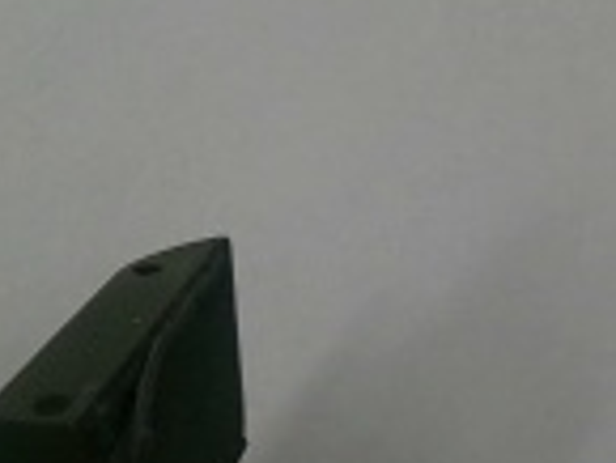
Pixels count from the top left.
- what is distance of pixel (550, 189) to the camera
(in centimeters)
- The depth is 15.2 centimeters.
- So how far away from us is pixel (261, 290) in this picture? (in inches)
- Roughly 5.6 inches.
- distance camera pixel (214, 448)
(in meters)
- I'd estimate 0.091 meters.
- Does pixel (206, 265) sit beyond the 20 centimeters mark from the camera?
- Nope.
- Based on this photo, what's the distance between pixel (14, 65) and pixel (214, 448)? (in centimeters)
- About 8.9 centimeters, straight-line.
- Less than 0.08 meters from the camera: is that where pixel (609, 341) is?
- Nope.
